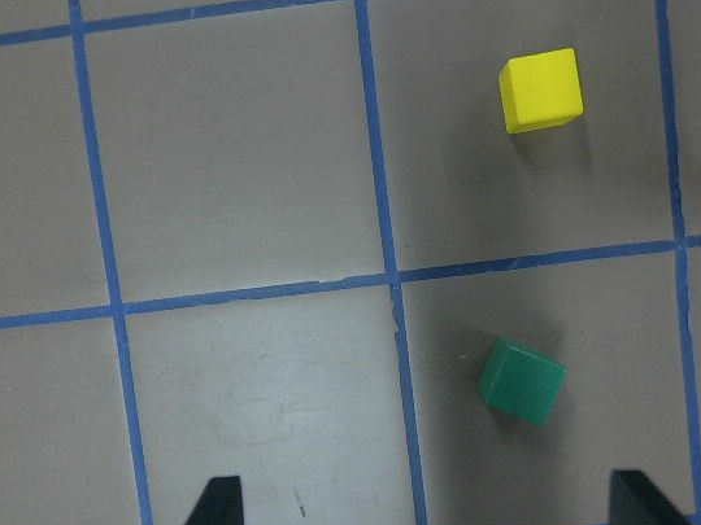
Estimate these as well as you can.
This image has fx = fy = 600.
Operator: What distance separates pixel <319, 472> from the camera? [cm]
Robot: 51.5
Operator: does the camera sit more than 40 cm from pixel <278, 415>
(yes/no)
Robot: Yes
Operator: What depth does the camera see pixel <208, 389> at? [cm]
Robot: 51.8
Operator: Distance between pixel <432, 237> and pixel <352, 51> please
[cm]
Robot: 16.7
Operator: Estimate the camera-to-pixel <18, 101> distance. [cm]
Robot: 51.5
